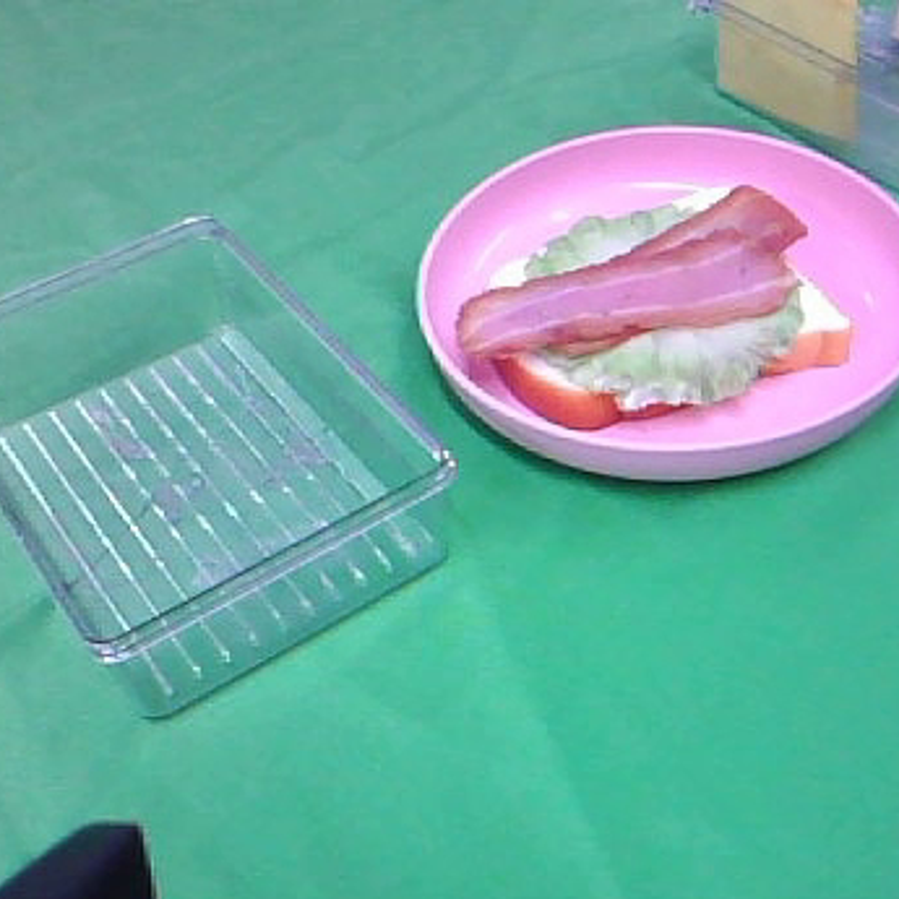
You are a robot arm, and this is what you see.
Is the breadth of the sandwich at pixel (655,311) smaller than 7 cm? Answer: nope
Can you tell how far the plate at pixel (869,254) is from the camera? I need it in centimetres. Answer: 55.0 cm
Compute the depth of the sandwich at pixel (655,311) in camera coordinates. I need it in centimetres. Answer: 50.7 cm
